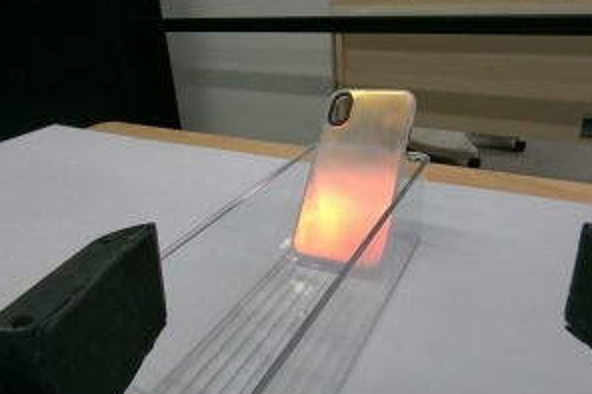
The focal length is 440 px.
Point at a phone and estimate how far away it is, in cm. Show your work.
Pixel: (353, 179)
Opposite edges: (333, 261), (375, 91)
Span in pixels = sqrt((375 - 333)^2 + (261 - 91)^2) = 175 px
True span: about 14.0 cm
Distance from the camera = focal length * true span / span in pixels = 440 * 14.0 / 175 = 35.2 cm
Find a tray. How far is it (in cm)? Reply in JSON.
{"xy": [275, 311], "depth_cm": 29.1}
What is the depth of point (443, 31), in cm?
103.2
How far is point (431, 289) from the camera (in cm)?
30.1
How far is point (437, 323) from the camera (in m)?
0.27
